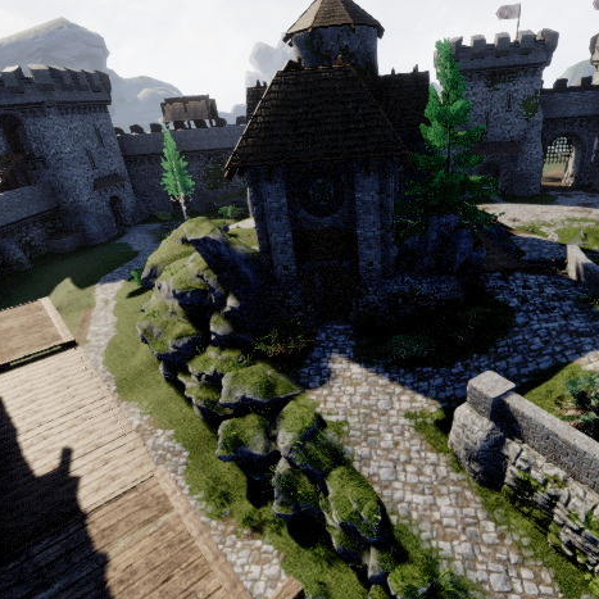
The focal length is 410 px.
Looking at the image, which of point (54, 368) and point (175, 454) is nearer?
point (54, 368)

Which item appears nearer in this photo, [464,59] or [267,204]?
[267,204]

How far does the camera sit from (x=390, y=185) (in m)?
16.6

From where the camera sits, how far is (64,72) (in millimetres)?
45091

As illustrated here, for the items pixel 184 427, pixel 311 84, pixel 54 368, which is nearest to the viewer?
pixel 54 368

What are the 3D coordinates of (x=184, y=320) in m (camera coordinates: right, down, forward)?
(-5.23, 1.01, 19.74)

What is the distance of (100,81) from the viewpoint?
169ft

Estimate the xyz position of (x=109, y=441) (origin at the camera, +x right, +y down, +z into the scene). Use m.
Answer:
(-4.24, 3.26, 9.71)

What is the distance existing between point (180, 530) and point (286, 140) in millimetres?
13922

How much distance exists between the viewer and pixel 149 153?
58.8 meters

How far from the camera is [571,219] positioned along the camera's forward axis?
123 ft

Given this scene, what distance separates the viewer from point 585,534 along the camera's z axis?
909 centimetres

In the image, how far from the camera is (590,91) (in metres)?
46.7

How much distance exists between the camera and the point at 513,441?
36.4ft

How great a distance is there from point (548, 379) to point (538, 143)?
45.7 m

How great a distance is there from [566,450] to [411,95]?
77.5 feet

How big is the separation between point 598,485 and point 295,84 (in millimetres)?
16854

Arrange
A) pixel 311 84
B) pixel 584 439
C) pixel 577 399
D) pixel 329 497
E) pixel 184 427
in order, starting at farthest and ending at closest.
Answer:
pixel 184 427 → pixel 311 84 → pixel 329 497 → pixel 577 399 → pixel 584 439

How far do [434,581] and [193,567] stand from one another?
696cm

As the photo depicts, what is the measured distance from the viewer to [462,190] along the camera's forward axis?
1844cm

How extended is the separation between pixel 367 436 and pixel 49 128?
47.4 m

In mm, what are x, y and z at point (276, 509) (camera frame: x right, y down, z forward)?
(-675, 6735, 12981)

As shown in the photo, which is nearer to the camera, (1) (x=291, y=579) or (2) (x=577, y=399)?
(1) (x=291, y=579)
